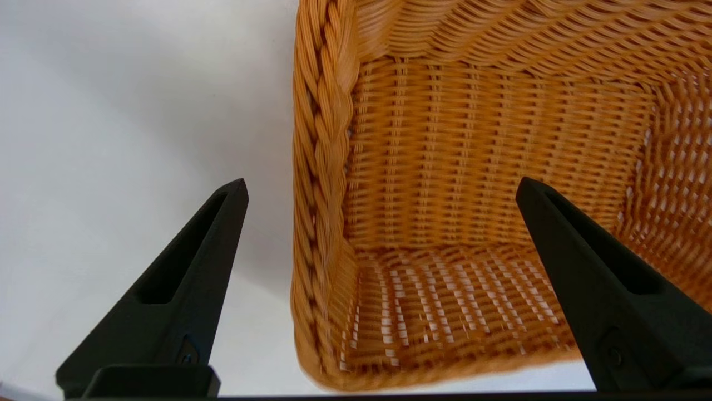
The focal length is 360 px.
<question>Point to the orange-tan basket. If it isn't there, say 'unknown'.</question>
<answer>x=479, y=167</answer>
<question>If I'm looking through this camera, how far away is the spot at pixel x=433, y=69, in centimetres? Answer in a sentence.</question>
<answer>The camera depth at the spot at pixel x=433, y=69 is 20.2 centimeters.</answer>
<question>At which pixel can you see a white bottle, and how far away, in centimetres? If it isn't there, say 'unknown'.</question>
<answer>unknown</answer>
